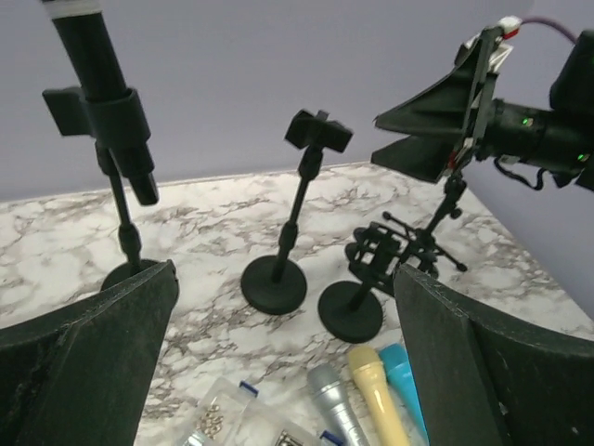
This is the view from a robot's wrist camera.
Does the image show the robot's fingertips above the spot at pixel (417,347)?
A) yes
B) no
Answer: A)
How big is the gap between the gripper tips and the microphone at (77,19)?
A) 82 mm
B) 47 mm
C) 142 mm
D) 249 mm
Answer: D)
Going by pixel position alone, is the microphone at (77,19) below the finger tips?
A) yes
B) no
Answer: B)
